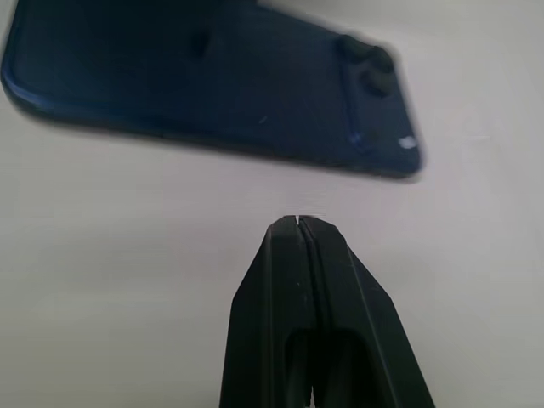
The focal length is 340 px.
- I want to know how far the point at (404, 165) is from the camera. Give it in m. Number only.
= 0.168
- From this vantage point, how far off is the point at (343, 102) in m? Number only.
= 0.160
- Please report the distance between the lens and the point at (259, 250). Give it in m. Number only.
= 0.076
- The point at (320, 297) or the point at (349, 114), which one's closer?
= point at (320, 297)
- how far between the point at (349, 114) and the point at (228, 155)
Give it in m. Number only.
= 0.069
